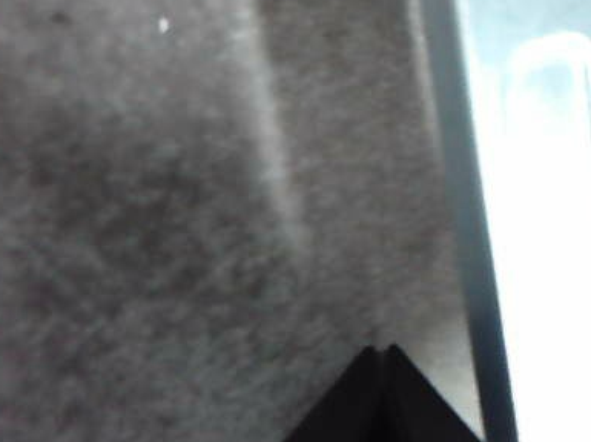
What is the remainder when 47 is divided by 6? The remainder is 5.
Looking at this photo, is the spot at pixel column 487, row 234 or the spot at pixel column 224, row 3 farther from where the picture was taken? The spot at pixel column 224, row 3.
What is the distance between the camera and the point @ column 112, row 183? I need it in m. 0.099 m.
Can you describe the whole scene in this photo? A blurry, mottled grey-brown surface fills most of the view, with a faint pale streak running down it. On the right, a dark grey edge borders a very bright, overexposed white area. Dark, pointed gripper tips poke in from the bottom.
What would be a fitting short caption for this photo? Blurry close-up of a mottled surface
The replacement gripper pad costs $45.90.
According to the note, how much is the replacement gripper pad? The replacement gripper pad costs $45.90.
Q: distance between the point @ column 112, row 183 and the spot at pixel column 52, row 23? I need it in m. 0.022 m.
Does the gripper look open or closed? Closed, or nearly so
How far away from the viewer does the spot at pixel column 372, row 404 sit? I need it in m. 0.102 m.
